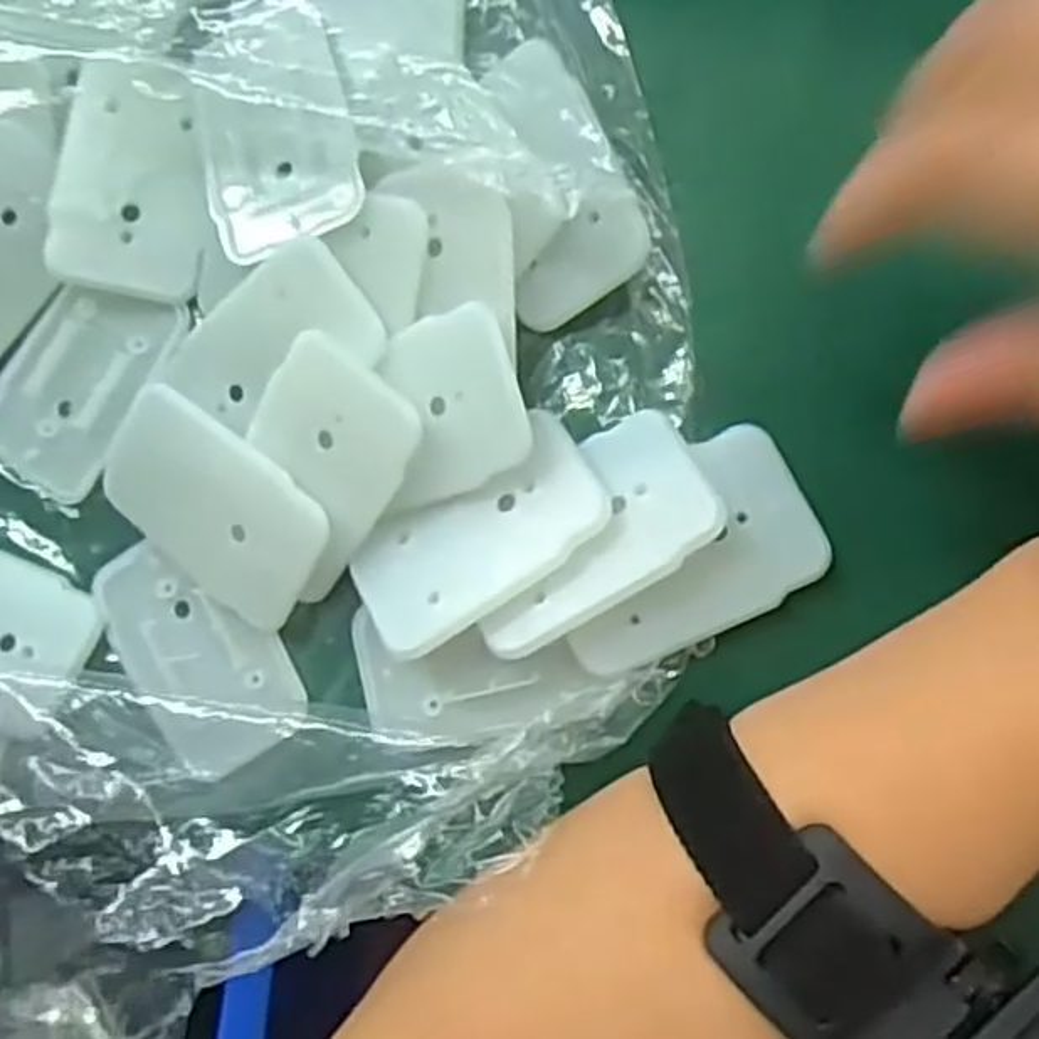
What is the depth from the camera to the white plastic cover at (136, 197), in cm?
28.4
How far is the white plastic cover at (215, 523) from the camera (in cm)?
27.7
